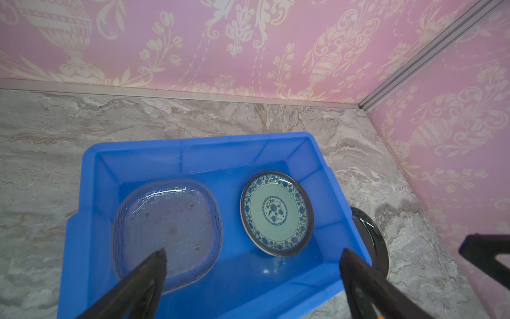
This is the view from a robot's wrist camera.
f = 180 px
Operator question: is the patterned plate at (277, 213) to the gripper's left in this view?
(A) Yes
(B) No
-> B
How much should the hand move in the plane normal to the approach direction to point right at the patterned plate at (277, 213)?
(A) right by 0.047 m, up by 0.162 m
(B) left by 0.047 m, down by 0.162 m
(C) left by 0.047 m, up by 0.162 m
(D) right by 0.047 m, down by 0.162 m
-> D
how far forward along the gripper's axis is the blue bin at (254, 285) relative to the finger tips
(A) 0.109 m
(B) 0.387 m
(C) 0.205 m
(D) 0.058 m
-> A
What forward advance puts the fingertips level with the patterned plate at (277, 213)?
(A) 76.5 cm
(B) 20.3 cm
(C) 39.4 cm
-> B
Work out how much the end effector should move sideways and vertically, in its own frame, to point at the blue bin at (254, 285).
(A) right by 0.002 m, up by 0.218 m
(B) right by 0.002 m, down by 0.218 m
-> B
